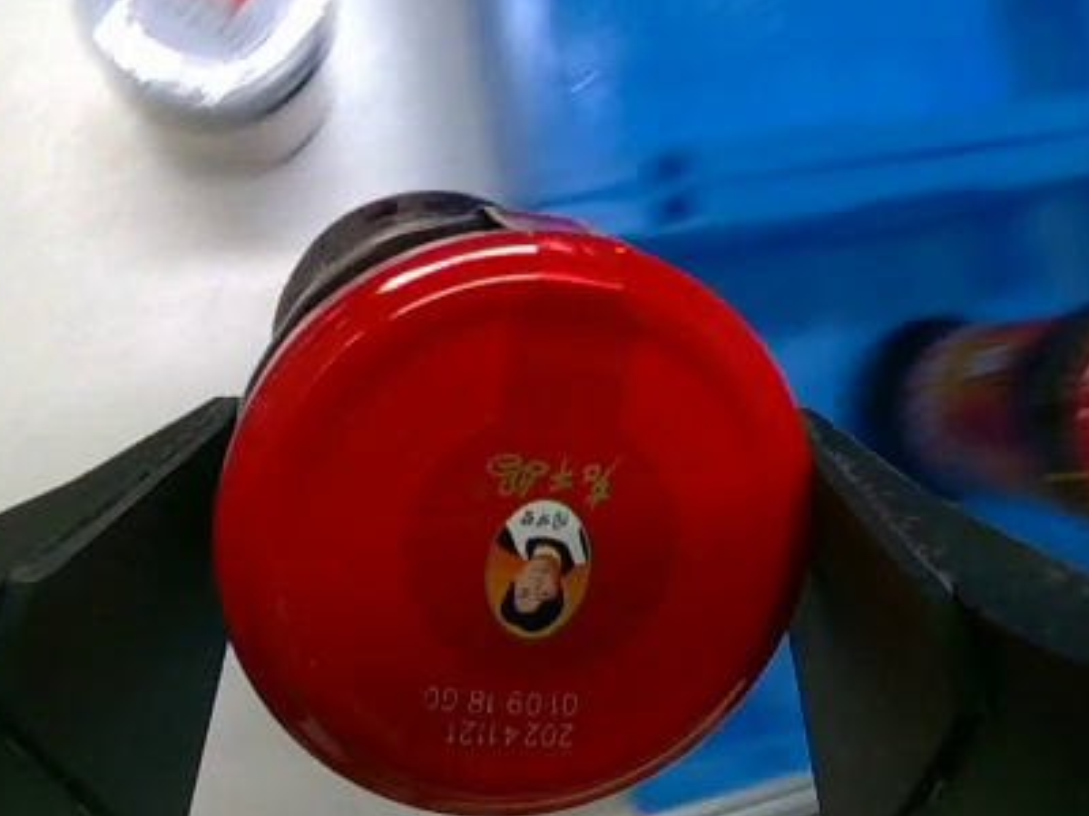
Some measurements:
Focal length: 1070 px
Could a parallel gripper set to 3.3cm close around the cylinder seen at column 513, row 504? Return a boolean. false
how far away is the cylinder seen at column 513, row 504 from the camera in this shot The camera is 11.2cm from the cylinder seen at column 513, row 504.
